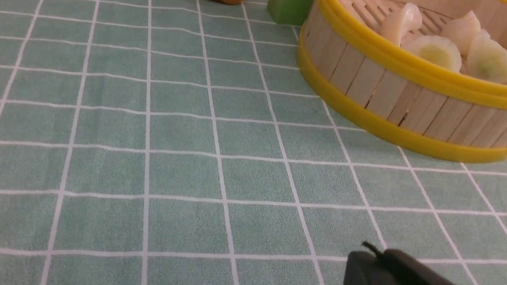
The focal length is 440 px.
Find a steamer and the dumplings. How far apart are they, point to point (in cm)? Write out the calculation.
Steamer: pixel (377, 82), depth ≈ 31.8 cm
Dumplings: pixel (435, 49), depth ≈ 34.6 cm
Gap in the image plane ≈ 6.5 cm
Depth gap = 34.6 − 31.8 = 2.8 cm
Total distance = √(gap in the image plane² + depth gap²) = √(6.5² + 2.8²) = 7.1 cm
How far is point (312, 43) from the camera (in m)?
0.367
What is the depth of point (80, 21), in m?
0.378
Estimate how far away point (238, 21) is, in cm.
43.1
